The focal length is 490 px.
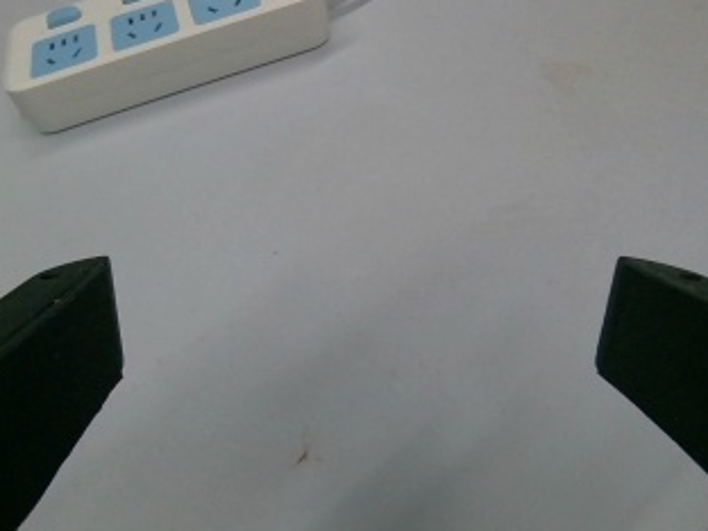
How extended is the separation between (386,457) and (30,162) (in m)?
0.223

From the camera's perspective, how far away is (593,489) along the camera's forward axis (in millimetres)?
142

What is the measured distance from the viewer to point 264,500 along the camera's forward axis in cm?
14.6

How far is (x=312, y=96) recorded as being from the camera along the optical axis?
24.3cm

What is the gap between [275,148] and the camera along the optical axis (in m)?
0.225

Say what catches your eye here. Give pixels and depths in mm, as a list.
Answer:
- power strip [164,48]: 232 mm

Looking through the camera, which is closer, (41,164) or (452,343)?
(452,343)

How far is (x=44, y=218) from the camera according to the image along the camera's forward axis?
0.707 ft

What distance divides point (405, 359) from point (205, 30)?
0.599 ft

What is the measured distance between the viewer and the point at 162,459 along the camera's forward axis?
0.506ft

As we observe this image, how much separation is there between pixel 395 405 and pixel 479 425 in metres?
0.026

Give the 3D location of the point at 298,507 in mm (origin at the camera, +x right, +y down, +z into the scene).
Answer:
(-17, 72, 144)

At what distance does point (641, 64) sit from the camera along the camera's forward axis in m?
0.235

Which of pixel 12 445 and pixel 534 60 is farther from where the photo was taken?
pixel 534 60

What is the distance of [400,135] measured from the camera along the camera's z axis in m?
0.223

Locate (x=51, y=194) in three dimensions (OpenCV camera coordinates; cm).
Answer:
(-14.4, -3.4, 22.4)

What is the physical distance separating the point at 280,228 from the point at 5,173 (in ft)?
0.498

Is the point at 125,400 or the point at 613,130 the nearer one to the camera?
the point at 125,400
